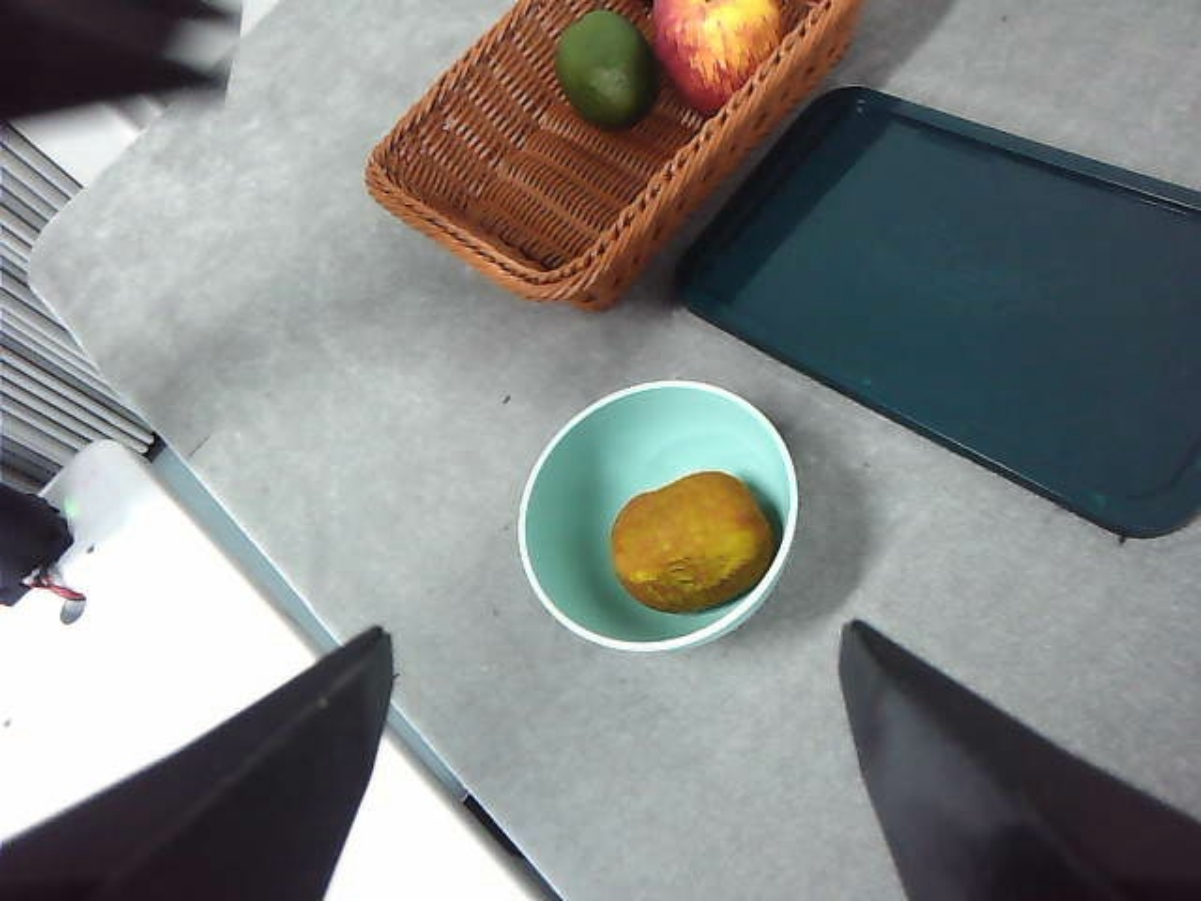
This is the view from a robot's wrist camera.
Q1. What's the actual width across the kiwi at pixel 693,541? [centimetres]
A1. For the kiwi at pixel 693,541, the width is 6.8 cm.

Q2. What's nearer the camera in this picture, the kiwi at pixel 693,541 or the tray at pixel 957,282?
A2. When the kiwi at pixel 693,541 and the tray at pixel 957,282 are compared by distance to the camera, the closer is the kiwi.

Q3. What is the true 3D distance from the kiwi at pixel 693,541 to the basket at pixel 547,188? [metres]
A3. From the kiwi at pixel 693,541 to the basket at pixel 547,188 it is 0.271 m.

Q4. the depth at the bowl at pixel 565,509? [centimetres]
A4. From the lens, the bowl at pixel 565,509 is about 38.9 cm away.

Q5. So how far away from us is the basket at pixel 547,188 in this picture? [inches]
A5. The distance from the camera to the basket at pixel 547,188 is 20.4 in.

